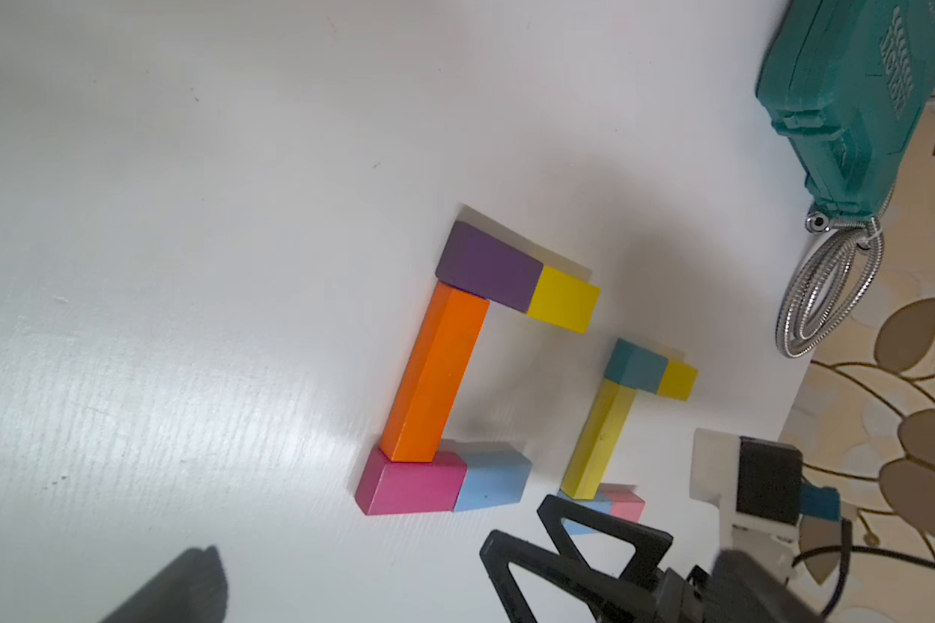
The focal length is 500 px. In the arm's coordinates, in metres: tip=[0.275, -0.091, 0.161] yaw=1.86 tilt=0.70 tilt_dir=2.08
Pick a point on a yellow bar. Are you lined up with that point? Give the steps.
Yellow bar: at (601, 437)
Spot straight below the gripper: (233, 330)
Error right in the picture ≈ 0.237 m
Error up in the picture ≈ -0.139 m
Picture right, in the arm's axes = (cos(yaw), sin(yaw)) = (cos(1.86), sin(1.86)) = (-0.285, 0.958)
Picture up, in the arm's axes = (-sin(yaw), cos(yaw)) = (-0.958, -0.285)
Move = error right × picture right + error up × picture up = 0.237 × (-0.285, 0.958) + (-0.139) × (-0.958, -0.285) = (0.066, 0.267) m
Goal = tip + move = (0.275, -0.091) + (0.066, 0.267) = (0.341, 0.176) m
Distance to move = √(0.066² + 0.267²) = 0.275 m
Lined up (within 0.02 m)? 0.275 ≥ 0.02, so no
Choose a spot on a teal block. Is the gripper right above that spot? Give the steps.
Teal block: at (635, 363)
Spot straight below the gripper: (233, 330)
Error right in the picture ≈ 0.266 m
Error up in the picture ≈ -0.089 m
Picture right, in the arm's axes = (cos(yaw), sin(yaw)) = (cos(1.86), sin(1.86)) = (-0.285, 0.958)
Picture up, in the arm's axes = (-sin(yaw), cos(yaw)) = (-0.958, -0.285)
Move = error right × picture right + error up × picture up = 0.266 × (-0.285, 0.958) + (-0.089) × (-0.958, -0.285) = (0.009, 0.280) m
Goal = tip + move = (0.275, -0.091) + (0.009, 0.280) = (0.284, 0.189) m
Distance to move = √(0.009² + 0.280²) = 0.280 m
Lined up (within 0.02 m)? 0.280 ≥ 0.02, so no
